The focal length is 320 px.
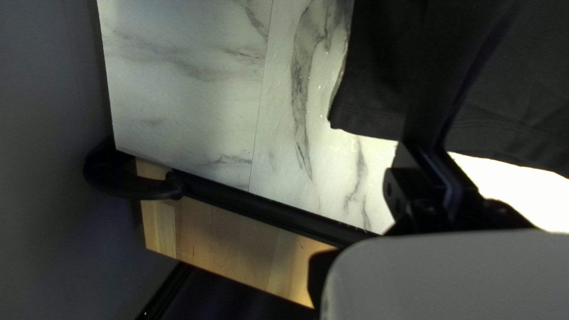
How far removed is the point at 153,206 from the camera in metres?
0.406

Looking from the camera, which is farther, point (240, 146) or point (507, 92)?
point (240, 146)

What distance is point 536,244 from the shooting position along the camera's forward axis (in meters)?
0.074

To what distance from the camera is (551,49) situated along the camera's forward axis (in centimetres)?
19.8

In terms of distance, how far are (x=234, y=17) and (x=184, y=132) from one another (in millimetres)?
124

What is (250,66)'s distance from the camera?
0.884 ft

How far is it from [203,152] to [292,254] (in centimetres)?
15.9

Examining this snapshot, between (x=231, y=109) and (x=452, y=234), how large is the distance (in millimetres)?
242

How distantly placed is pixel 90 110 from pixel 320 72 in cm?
24.2

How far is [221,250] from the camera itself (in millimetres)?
411

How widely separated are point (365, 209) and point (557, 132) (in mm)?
155

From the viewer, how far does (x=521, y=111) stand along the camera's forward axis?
0.219 metres

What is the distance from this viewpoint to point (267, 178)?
1.056ft

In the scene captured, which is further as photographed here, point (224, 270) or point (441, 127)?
point (224, 270)

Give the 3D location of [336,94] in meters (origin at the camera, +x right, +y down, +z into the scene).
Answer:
(0.042, -0.052, 0.257)

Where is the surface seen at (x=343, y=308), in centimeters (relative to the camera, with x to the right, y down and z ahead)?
(1.2, 3.0, 6.4)

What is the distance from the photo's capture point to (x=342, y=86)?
0.825 ft

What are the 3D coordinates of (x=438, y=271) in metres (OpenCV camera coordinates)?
(0.033, 0.024, 0.068)

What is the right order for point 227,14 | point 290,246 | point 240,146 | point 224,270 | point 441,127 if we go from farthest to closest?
point 224,270, point 290,246, point 240,146, point 227,14, point 441,127

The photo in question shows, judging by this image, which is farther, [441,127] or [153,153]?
[153,153]

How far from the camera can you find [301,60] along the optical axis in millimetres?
255

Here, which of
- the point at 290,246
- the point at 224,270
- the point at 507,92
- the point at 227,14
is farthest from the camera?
the point at 224,270

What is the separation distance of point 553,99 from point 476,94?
45mm
